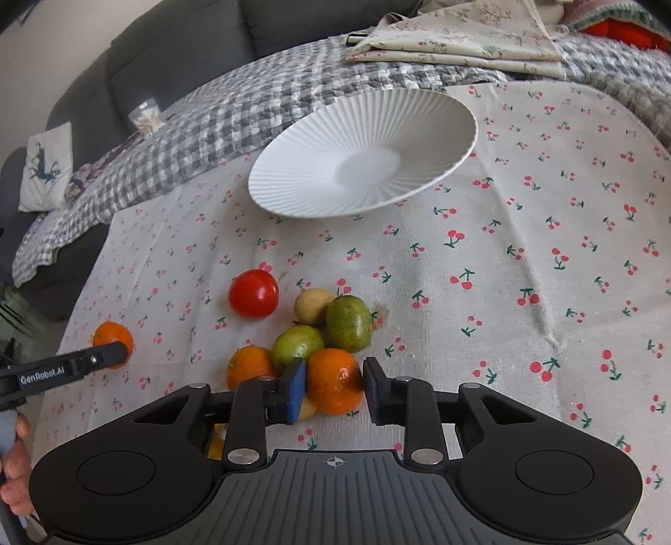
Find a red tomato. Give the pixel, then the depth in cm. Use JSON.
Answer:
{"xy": [253, 292], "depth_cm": 21.8}

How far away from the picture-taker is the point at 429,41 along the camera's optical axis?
307 mm

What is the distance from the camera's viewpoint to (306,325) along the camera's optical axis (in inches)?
8.22

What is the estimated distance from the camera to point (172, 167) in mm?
434

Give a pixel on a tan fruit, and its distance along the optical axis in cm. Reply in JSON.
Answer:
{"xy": [310, 304], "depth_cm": 20.1}

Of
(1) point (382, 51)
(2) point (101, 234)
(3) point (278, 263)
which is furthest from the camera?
(2) point (101, 234)

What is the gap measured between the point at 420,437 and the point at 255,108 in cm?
46.1

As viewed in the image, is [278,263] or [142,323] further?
[142,323]

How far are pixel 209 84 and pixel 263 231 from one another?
735 mm

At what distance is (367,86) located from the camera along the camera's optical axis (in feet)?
1.11

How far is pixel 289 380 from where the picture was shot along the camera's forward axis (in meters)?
0.11

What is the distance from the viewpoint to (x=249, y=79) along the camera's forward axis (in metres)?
0.53

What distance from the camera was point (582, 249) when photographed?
0.543 ft

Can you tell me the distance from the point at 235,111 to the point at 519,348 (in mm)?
466

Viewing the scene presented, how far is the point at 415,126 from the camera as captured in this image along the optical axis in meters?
0.28

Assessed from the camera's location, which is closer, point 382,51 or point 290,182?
point 290,182

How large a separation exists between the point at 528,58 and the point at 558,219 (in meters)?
0.28

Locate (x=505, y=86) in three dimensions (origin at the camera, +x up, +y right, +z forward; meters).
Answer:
(0.241, 0.200, 0.272)

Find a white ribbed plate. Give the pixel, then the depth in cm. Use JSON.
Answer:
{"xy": [365, 154], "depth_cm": 30.4}

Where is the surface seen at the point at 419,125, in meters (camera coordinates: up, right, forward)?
(0.163, 0.083, 0.274)
